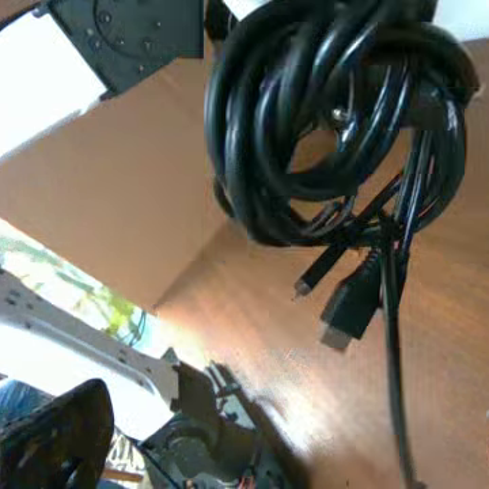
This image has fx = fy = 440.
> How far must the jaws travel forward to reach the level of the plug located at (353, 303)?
Approx. 4.0 in.
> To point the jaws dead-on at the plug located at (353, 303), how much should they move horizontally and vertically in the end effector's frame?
Right: 0.8 in / down: 1.5 in.
